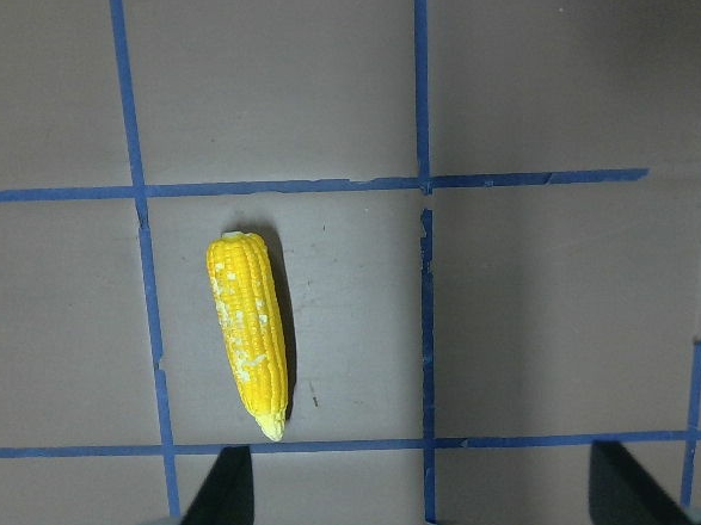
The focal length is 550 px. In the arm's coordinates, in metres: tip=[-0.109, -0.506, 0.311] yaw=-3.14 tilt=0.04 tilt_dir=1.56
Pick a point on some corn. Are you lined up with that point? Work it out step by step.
Corn: pixel (235, 257)
Going straight down, the gripper lands at: (390, 268)
Offset right in the picture ≈ -0.120 m
Offset up in the picture ≈ 0.019 m
Picture right, in the arm's axes = (cos(yaw), sin(yaw)) = (cos(-3.14), sin(-3.14)) = (-1.000, -0.002)
Picture up, in the arm's axes = (-sin(yaw), cos(yaw)) = (0.002, -1.000)
Move = offset right × picture right + offset up × picture up = -0.120 × (-1.000, -0.002) + 0.019 × (0.002, -1.000) = (0.120, -0.019) m
Goal = tip + move = (-0.109, -0.506) + (0.120, -0.019) = (0.011, -0.525) m
Distance to move = √(0.120² + (-0.019)²) = 0.121 m
Lined up (within 0.02 m)? 0.121 ≥ 0.02, so no
